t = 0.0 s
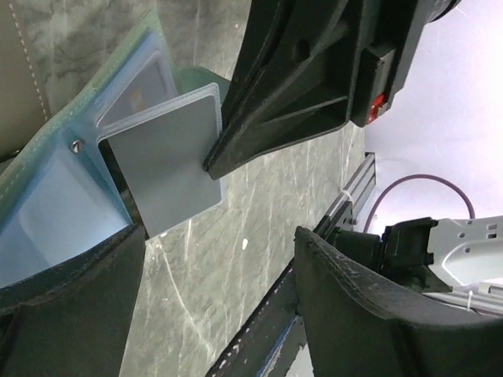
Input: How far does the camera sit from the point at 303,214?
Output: Around 44.7 cm
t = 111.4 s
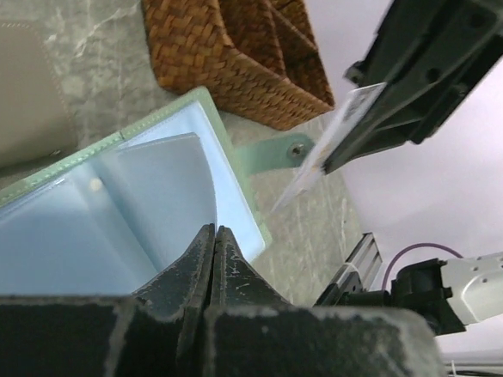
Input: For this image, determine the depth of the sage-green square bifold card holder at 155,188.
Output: Around 17.3 cm
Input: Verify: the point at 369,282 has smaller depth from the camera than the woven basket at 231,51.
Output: No
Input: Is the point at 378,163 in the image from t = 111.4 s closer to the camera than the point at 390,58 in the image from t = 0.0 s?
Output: No
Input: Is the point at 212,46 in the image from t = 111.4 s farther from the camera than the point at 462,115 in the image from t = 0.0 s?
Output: No
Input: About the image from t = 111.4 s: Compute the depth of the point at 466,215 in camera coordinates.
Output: Around 70.9 cm
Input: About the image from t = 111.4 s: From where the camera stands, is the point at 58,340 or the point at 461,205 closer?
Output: The point at 58,340
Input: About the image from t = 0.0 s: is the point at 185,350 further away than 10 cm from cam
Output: Yes
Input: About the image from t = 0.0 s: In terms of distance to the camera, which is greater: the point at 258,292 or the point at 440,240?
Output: The point at 440,240
